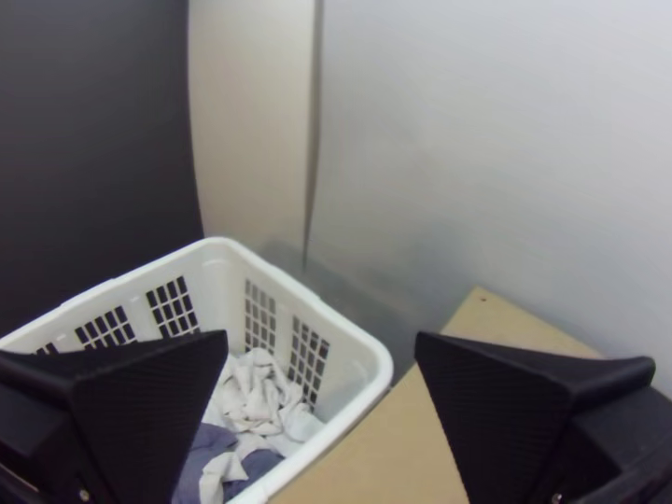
depth of point <252, 42>
A: 631 millimetres
B: 901 millimetres

A

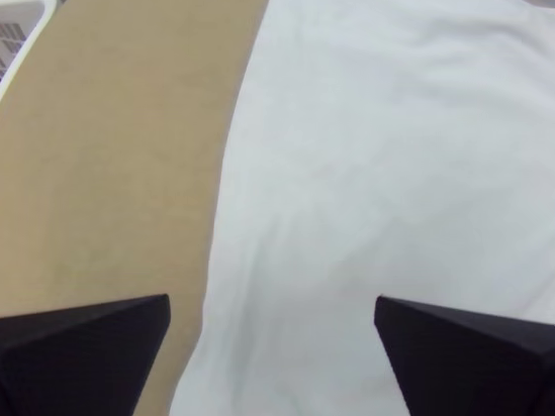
depth of point <543, 249>
A: 1012 millimetres
B: 216 millimetres
C: 467 millimetres
D: 2192 millimetres

B

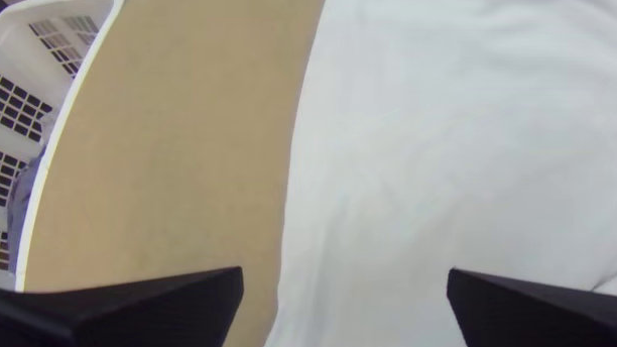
depth of point <430, 36>
A: 130 millimetres
B: 70 millimetres
C: 243 millimetres
D: 455 millimetres

C

